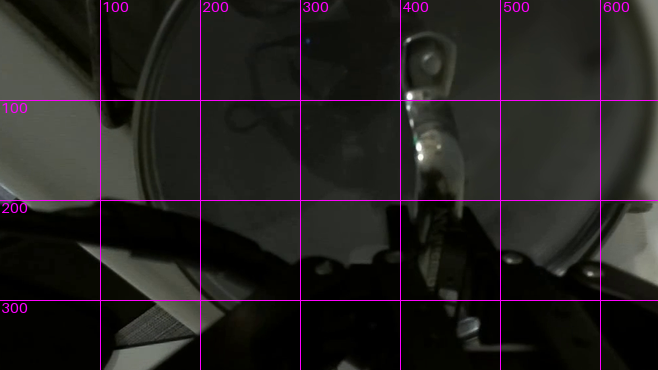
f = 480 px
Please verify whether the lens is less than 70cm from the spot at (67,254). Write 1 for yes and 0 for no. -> 1
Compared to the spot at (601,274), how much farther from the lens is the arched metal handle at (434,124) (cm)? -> approximately 3.5cm
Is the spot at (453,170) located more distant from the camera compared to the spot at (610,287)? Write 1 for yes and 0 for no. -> 1
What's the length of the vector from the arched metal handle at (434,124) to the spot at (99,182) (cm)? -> approximately 20.3cm
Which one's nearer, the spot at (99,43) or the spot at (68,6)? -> the spot at (99,43)
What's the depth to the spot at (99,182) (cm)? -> approximately 27.6cm
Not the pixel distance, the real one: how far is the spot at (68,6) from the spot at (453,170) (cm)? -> approximately 21.0cm
